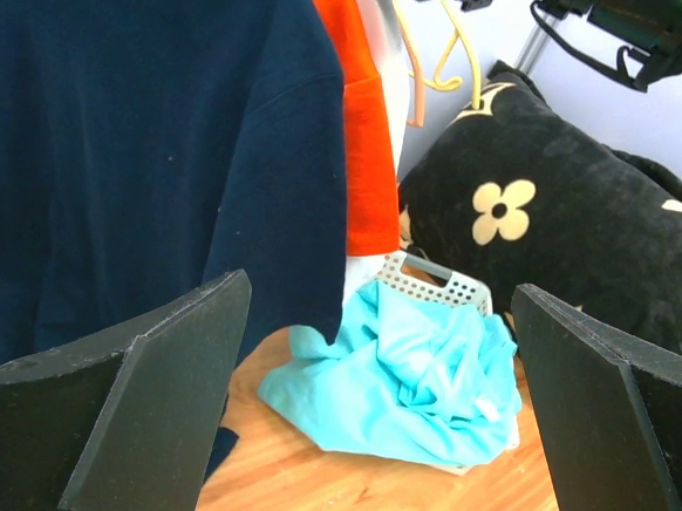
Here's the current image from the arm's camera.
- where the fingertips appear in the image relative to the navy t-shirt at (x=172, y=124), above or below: below
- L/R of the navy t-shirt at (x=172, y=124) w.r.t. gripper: left
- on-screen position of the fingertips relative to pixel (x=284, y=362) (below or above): above
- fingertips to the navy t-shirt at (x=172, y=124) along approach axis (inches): 6.5
